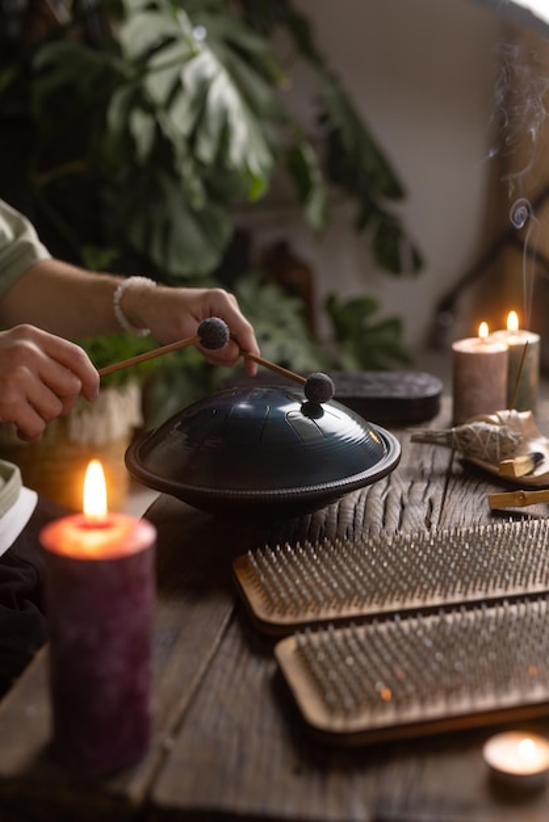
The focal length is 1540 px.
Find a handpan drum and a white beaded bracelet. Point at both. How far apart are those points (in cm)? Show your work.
Handpan drum: pixel (263, 452), depth ≈ 137.5 cm
White beaded bracelet: pixel (118, 306), depth ≈ 176.1 cm
Gap across the image ≈ 23.0 cm
Depth gap = 176.1 − 137.5 = 38.6 cm
Total distance = √(gap across the image² + depth gap²) = √(23.0² + 38.6²) = 44.9 cm
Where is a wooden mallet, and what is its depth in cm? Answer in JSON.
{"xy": [202, 336], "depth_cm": 151.3}
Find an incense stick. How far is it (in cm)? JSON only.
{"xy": [518, 377], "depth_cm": 171.9}
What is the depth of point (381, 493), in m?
1.531
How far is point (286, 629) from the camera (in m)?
1.241
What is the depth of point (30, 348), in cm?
137.5
